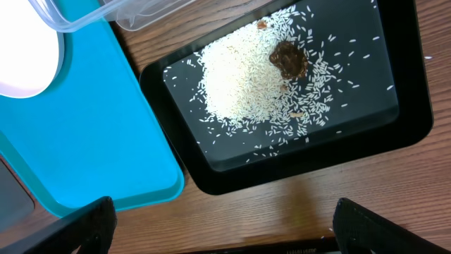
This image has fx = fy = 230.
Operator: Would you say the black tray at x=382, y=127 is less than 400 mm from the gripper's fingertips?
Robot: yes
